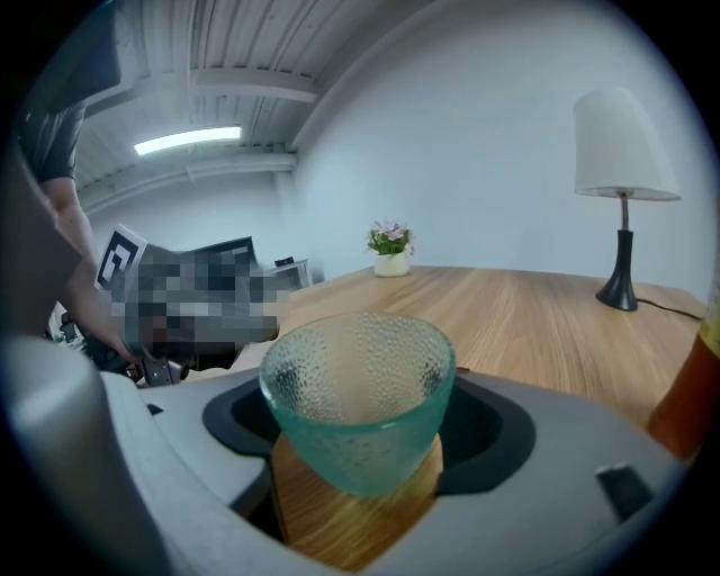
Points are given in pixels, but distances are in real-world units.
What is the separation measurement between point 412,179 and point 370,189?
0.441 metres

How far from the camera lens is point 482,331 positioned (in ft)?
0.622

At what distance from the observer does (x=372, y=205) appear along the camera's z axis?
57.45 inches

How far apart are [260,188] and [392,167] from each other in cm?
272.9

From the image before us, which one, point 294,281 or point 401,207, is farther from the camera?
point 294,281

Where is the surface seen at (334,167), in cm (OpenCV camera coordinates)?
(-29.2, -133.8, 167.4)

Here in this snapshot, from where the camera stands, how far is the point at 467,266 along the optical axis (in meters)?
1.001

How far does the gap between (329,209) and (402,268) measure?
5.904 feet

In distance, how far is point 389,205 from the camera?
1323 millimetres

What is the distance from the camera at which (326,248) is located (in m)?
2.335

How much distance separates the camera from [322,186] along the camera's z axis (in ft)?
6.432

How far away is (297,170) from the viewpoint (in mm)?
2353

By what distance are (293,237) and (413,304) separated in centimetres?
306.4

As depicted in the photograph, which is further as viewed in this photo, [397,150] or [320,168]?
[320,168]

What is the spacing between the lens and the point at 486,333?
0.602ft

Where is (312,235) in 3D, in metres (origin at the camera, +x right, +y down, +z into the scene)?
(-0.765, -0.793, 2.568)

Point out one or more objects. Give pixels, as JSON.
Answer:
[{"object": "green dimpled glass cup", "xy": [358, 384]}]
